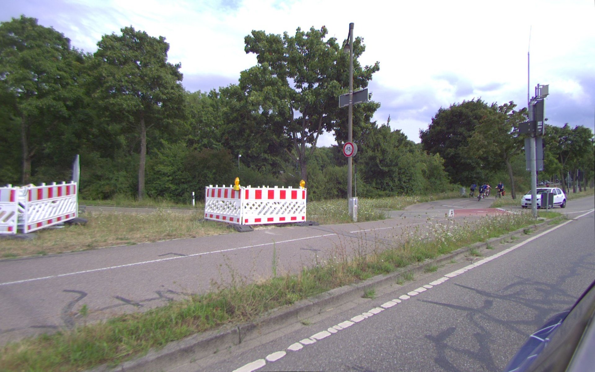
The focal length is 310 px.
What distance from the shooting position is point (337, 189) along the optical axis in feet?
87.0

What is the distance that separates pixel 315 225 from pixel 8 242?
699 centimetres

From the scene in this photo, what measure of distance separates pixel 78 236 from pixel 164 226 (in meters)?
2.08

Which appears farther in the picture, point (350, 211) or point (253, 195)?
point (350, 211)

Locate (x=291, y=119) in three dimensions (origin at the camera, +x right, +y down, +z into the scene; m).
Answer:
(-0.15, -4.23, 21.53)

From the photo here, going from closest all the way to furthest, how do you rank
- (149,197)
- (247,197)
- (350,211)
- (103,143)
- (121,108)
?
(247,197), (350,211), (149,197), (121,108), (103,143)

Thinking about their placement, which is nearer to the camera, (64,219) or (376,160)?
(64,219)

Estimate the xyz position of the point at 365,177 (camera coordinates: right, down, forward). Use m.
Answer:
(6.81, -0.44, 29.08)

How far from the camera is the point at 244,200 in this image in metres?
8.13

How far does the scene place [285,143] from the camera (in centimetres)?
2112

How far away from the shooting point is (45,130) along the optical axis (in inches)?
1019

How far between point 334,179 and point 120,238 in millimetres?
21065

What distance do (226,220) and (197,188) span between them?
1542cm

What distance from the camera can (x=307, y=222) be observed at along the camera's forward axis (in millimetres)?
9138

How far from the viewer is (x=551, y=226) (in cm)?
1100

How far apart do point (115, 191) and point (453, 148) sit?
37570 millimetres

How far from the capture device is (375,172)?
30.1 m

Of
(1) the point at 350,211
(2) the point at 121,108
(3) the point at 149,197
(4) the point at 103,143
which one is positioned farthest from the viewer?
(4) the point at 103,143

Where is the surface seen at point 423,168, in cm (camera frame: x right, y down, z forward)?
(1466, -155, 3482)

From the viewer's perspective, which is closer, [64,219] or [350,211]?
[64,219]

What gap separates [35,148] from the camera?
25631 millimetres

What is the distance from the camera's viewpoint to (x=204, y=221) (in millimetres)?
9081

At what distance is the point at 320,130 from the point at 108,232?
51.9 ft
